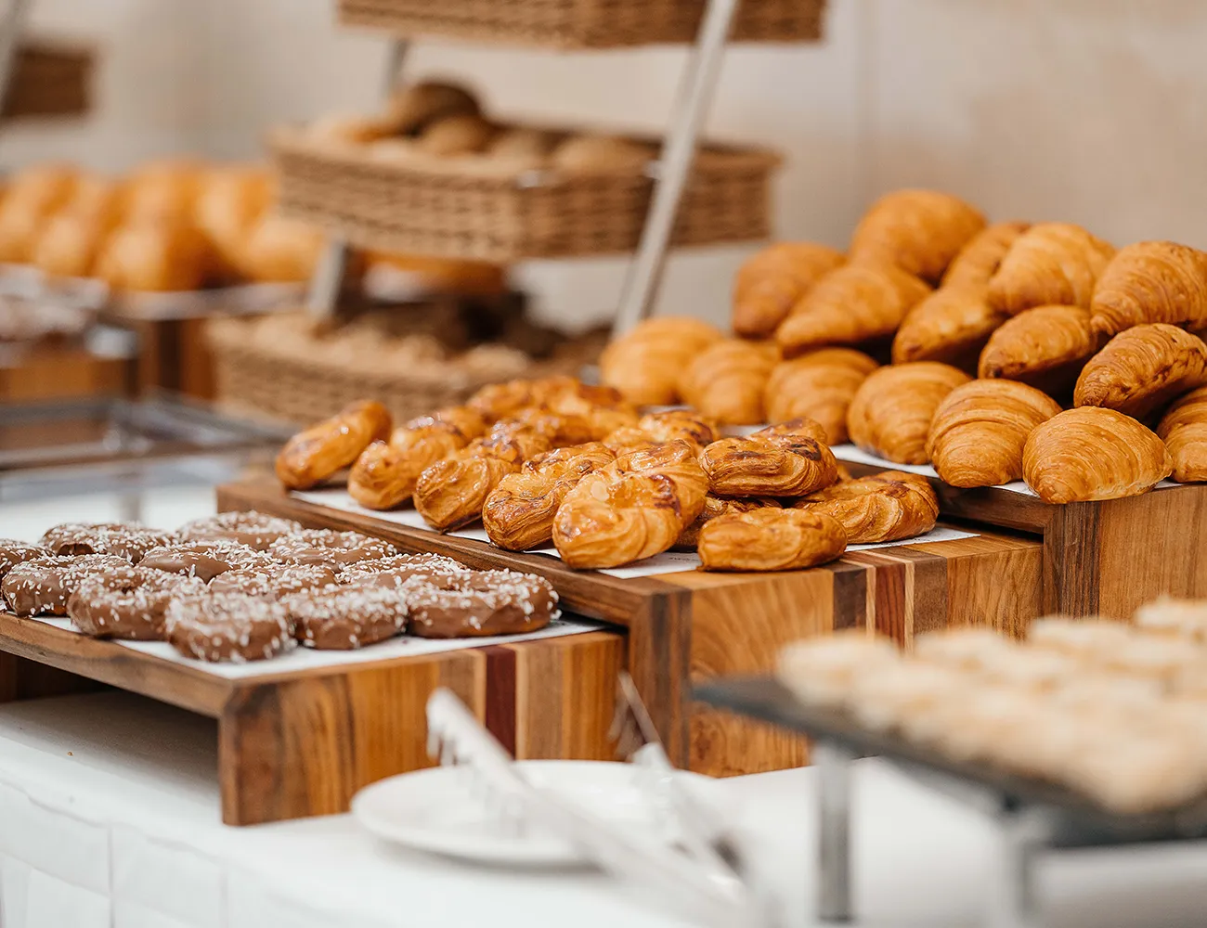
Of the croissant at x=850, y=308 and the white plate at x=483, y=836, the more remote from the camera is the croissant.
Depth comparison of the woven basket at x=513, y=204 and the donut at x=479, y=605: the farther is the woven basket.
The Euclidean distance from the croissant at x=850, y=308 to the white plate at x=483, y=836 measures 63 cm.
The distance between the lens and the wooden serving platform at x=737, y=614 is 156 cm.
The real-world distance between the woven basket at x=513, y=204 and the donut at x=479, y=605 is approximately 85 cm.
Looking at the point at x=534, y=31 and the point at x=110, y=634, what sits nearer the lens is the point at x=110, y=634.
